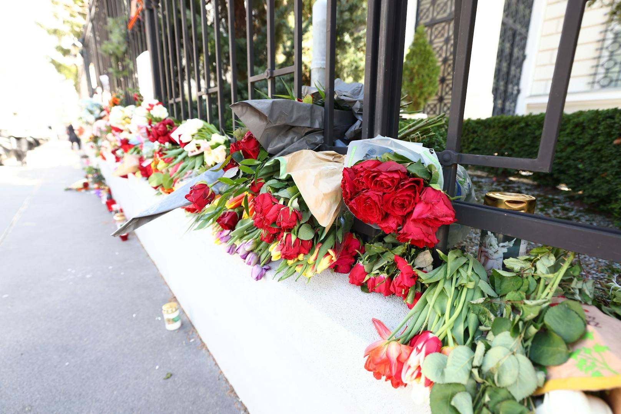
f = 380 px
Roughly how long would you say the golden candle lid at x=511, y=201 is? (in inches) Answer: It measures roughly 3.8 in.
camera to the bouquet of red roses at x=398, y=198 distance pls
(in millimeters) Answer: I'd say 610 mm.
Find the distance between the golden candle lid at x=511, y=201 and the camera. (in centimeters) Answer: Estimated at 74.5 cm.
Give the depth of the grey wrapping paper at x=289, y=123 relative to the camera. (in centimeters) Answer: Looks like 92.0 cm.
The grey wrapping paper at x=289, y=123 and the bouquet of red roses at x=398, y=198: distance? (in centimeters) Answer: It's about 40.9 cm.
